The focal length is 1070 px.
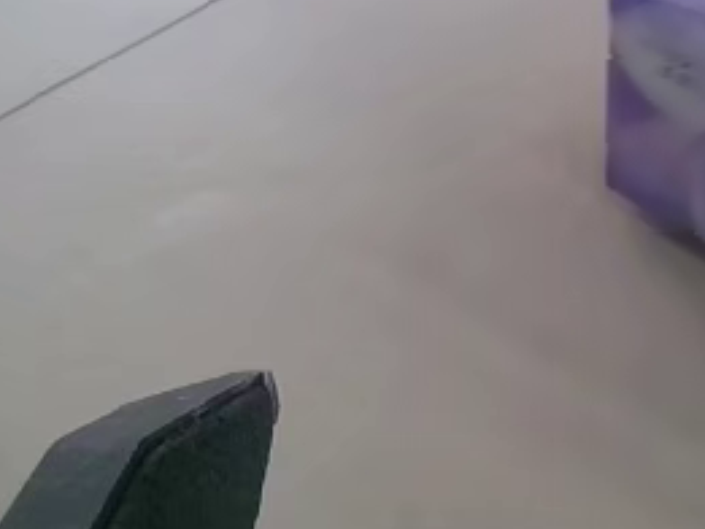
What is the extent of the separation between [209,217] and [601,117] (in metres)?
0.11

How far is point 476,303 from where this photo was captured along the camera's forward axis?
0.834 feet

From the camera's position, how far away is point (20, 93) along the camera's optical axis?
1.119 feet

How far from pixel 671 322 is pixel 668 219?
28 millimetres

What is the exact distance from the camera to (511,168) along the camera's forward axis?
289 mm

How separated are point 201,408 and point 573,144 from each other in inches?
8.76

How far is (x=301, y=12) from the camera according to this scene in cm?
35.8

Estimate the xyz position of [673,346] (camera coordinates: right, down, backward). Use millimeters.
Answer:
(73, 19, -236)

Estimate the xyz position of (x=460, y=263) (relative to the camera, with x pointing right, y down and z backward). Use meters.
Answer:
(0.027, 0.000, -0.265)

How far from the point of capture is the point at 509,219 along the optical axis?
0.28m

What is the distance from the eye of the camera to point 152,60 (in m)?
0.35

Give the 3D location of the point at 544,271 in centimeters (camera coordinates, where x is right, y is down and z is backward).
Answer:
(4.7, 0.2, -25.9)

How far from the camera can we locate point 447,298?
0.843 feet

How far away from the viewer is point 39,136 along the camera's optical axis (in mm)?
324

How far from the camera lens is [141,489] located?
0.07 m
